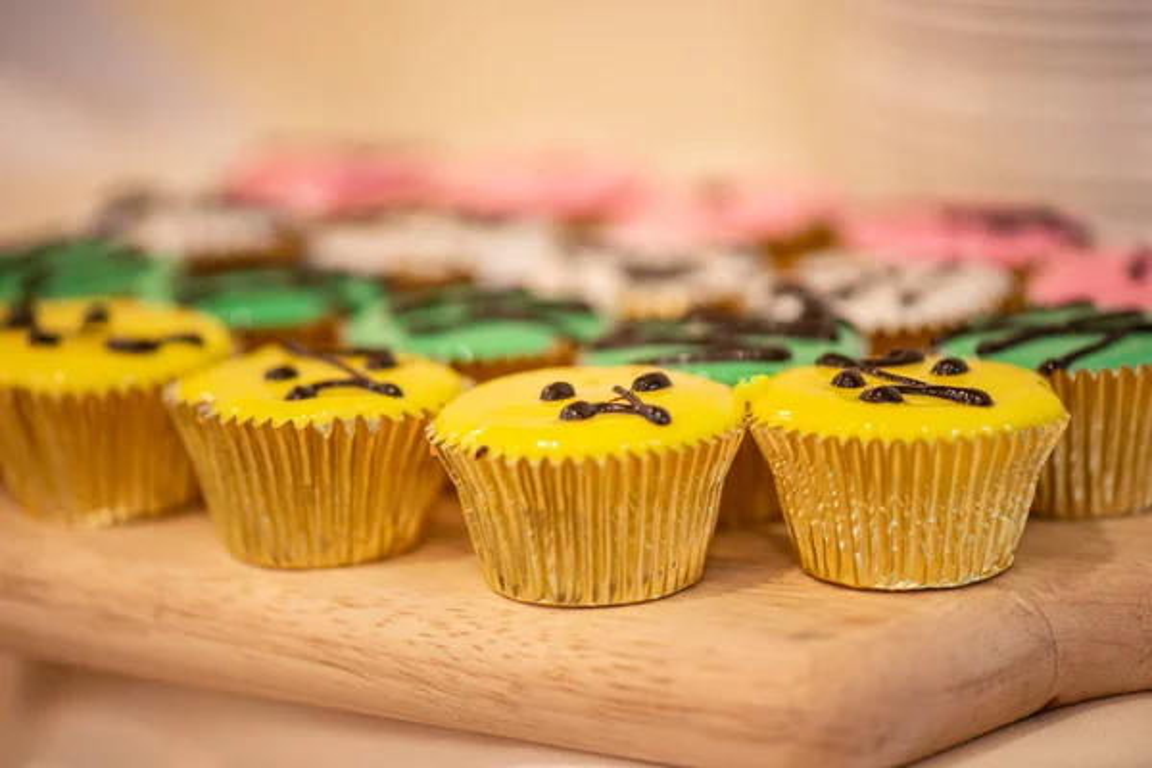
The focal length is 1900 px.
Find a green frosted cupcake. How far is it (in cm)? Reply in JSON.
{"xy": [732, 369], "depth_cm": 43.0}
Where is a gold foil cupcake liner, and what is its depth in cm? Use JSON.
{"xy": [594, 523], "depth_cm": 38.6}
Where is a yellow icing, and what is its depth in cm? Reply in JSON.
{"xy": [903, 417], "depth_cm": 38.1}
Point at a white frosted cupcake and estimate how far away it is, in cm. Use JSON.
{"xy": [905, 294], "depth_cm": 49.2}
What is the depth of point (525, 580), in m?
0.39
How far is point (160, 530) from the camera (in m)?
0.45
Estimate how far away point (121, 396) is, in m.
0.45
